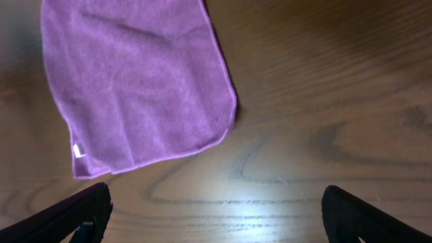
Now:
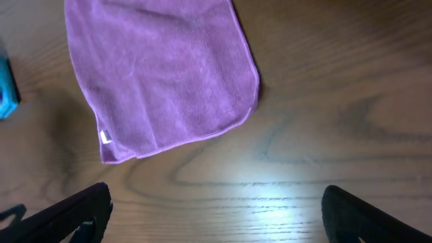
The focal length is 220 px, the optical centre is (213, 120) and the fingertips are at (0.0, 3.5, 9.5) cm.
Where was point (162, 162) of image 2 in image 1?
[138, 178]
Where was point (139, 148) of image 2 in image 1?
[114, 163]
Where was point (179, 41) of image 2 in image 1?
[159, 59]
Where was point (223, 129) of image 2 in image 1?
[200, 148]
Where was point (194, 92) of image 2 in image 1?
[173, 110]
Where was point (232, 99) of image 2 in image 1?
[210, 119]
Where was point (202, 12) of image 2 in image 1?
[183, 33]
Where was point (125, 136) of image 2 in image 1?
[101, 150]
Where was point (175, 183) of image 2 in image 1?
[151, 200]
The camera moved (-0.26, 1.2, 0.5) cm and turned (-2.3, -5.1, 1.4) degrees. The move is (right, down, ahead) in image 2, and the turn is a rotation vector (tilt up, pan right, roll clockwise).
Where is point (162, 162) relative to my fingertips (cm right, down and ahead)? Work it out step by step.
In image 1: (138, 178)
Lens distortion: small
With the camera's turn undone = (138, 178) rotated by (2.3, 5.1, -1.4) degrees = (161, 169)
Shift in y = 169 - 162 = 7 px, too small to triangulate
Depth ≈ 31.5 cm
Right of the camera = (x - centre x) · depth / focal length = (162 - 213) · 31.5 / 220 = -7.3 cm
Down from the camera = (y - centre y) · depth / focal length = (162 - 120) · 31.5 / 220 = 6.0 cm
Offset = (right, down, depth) - fingertips = (-7.3, 6.0, 31.5) - (0.0, 3.5, 9.5) = (-7.3, 2.5, 22.0) cm
Between the fingers? no
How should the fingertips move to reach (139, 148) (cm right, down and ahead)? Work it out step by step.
In image 1: (114, 163)
Lens distortion: small
With the camera's turn undone = (114, 163) rotated by (2.3, 5.1, -1.4) degrees = (138, 155)
Shift in y = 155 - 148 = 7 px, too small to triangulate
Depth ≈ 31.9 cm
Right of the camera ≈ -10.9 cm
Down from the camera ≈ 4.0 cm
Offset = (right, down, depth) - fingertips = (-10.9, 4.0, 31.9) - (0.0, 3.5, 9.5) = (-10.9, 0.5, 22.4) cm
Between the fingers? no
